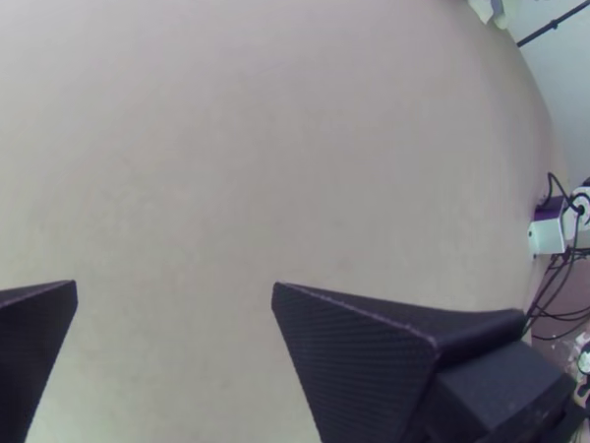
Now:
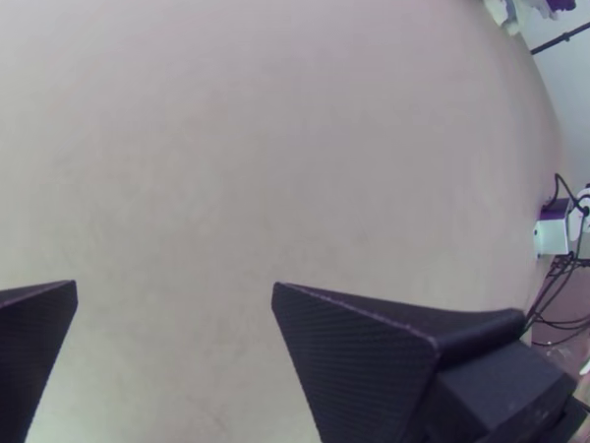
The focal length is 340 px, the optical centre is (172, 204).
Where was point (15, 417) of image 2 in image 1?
on the gripper
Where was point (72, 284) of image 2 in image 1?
on the gripper
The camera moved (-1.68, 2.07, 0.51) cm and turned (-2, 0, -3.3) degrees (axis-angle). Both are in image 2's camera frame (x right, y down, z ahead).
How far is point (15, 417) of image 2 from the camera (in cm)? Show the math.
Match in image 1: it moves with the camera, so can't triangulate
Estimated depth: about 6.6 cm
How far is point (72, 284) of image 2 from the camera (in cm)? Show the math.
Match in image 1: it moves with the camera, so can't triangulate
Estimated depth: about 10.3 cm
